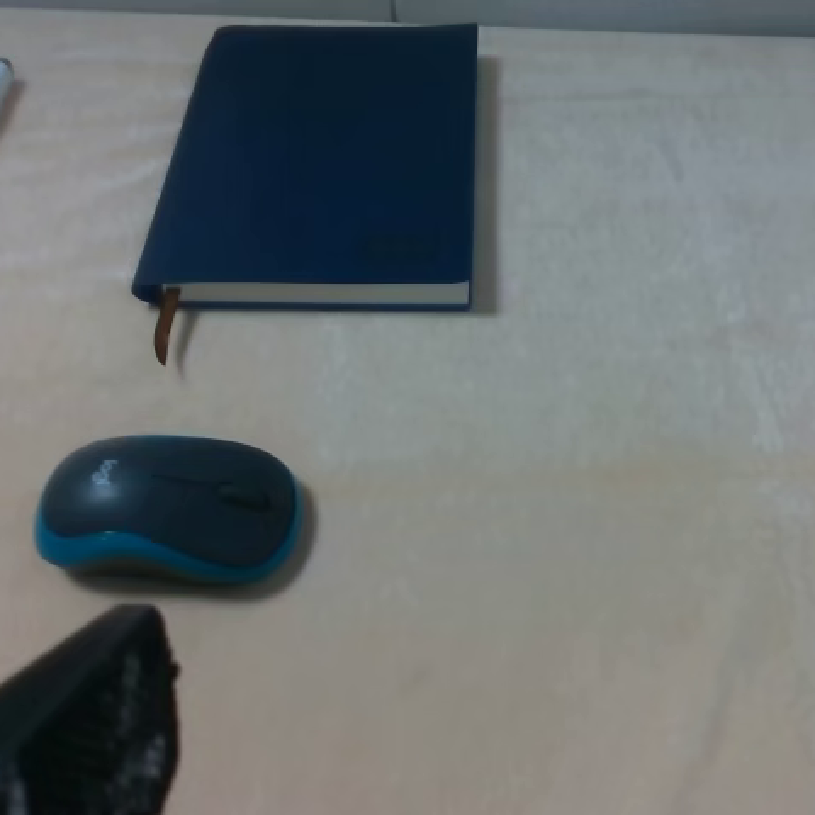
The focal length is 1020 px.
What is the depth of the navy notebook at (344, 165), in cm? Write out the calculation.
Real size ≈ 15.4 cm
Edge pixels: (170, 163), (472, 167)
Size in the image = √((472 - 170)² + (167 - 163)²) = 302 px
Depth = focal length × real size / size in the image = 1020 × 15.4 / 302 = 52.0 cm
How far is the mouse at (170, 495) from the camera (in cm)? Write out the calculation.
Real size ≈ 5.3 cm
Edge pixels: (165, 576), (174, 437)
Size in the image = √((174 - 165)² + (576 - 437)²) = 139 px
Depth = focal length × real size / size in the image = 1020 × 5.3 / 139 = 38.9 cm
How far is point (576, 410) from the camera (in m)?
0.46
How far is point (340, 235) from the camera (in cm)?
49.7
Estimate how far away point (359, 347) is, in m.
0.48
